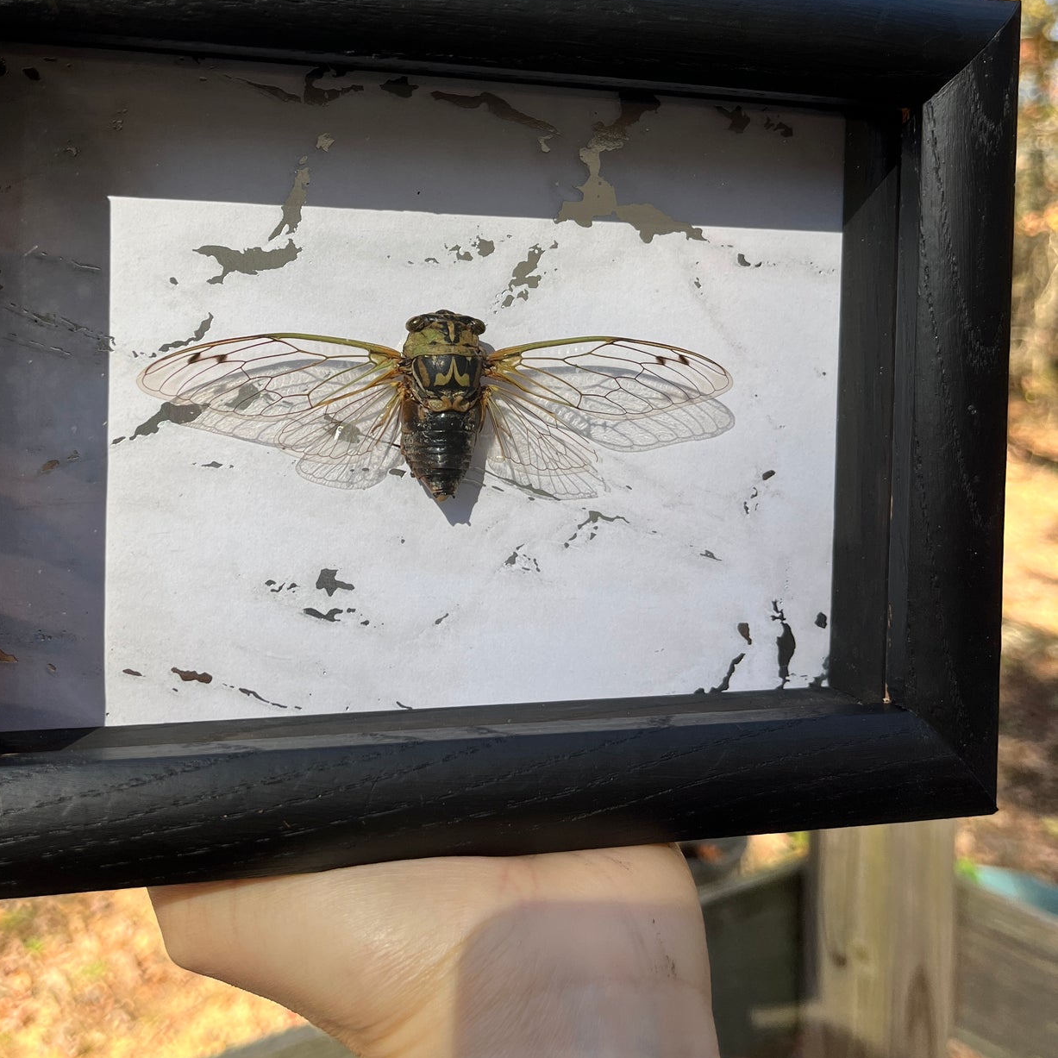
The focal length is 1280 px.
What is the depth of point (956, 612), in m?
0.25
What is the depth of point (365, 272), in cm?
24.1
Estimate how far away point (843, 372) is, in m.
0.26
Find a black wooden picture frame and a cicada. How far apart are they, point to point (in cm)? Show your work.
Black wooden picture frame: at (399, 756), depth ~ 22.9 cm
Cicada: at (447, 403), depth ~ 24.4 cm
Difference in the image plane ~ 6.4 cm
Depth difference = 24.4 - 22.9 = 1.5 cm
Straight-line distance = sqrt(difference in the image plane**2 + depth difference**2) = sqrt(6.4**2 + 1.5**2) = 6.6 cm
